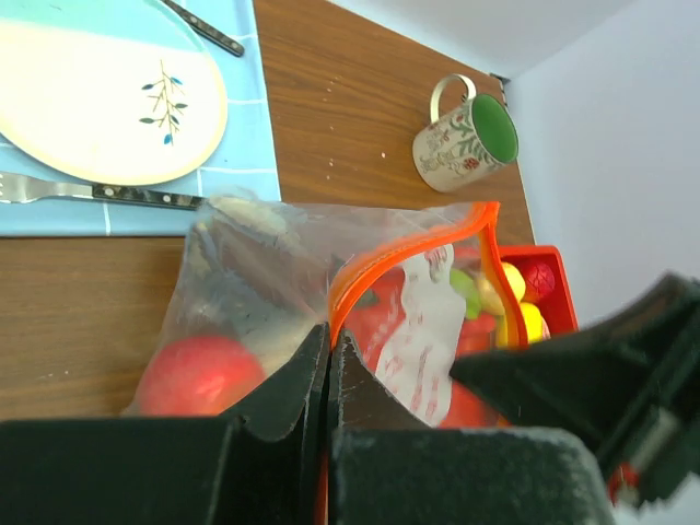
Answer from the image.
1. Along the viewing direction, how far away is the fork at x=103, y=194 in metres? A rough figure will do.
~0.35 m
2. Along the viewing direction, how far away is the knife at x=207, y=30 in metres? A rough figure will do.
~0.45 m
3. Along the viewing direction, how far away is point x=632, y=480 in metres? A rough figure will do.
~0.18 m
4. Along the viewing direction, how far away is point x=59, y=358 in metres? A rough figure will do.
~0.32 m
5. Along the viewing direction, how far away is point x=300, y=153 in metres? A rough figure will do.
~0.50 m
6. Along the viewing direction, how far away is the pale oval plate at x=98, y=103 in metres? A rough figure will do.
~0.37 m
